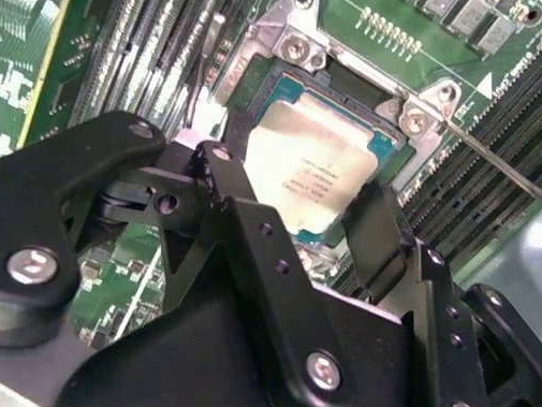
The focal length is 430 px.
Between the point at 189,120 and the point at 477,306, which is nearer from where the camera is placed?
the point at 477,306

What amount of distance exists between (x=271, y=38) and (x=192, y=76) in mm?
29

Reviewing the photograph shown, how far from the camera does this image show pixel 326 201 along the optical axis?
15.4cm

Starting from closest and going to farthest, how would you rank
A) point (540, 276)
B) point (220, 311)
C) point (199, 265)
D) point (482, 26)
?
point (220, 311) → point (199, 265) → point (482, 26) → point (540, 276)

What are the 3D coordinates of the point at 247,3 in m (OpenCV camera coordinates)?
(-0.007, -0.060, 0.126)

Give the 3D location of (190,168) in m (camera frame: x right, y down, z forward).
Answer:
(-0.021, -0.009, 0.111)

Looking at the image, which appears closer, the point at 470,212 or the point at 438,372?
the point at 438,372

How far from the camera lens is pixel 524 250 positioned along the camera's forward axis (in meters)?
0.163

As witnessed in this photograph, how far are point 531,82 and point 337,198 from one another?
73 mm

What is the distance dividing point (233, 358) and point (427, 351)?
3.8 centimetres

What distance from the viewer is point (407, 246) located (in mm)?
122

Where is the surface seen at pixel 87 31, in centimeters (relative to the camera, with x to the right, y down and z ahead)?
(-5.2, -4.9, 11.9)

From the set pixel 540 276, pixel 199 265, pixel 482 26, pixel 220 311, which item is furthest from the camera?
pixel 540 276

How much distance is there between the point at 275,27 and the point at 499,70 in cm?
7.4

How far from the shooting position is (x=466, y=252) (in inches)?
6.77

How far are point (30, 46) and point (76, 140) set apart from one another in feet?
0.233

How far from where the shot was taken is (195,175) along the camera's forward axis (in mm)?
109

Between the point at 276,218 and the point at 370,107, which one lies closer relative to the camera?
the point at 276,218

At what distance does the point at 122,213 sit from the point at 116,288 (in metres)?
0.108

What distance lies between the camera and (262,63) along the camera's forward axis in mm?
135

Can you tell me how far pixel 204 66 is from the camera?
136 mm

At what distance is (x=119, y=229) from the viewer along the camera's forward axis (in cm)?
10.0

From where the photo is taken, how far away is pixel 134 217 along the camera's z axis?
3.94 inches
